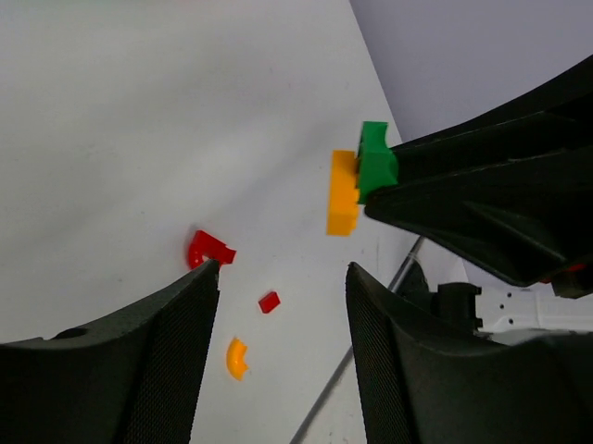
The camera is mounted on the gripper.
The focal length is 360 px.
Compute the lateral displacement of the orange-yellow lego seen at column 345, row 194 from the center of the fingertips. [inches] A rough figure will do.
1in to the right, approximately.
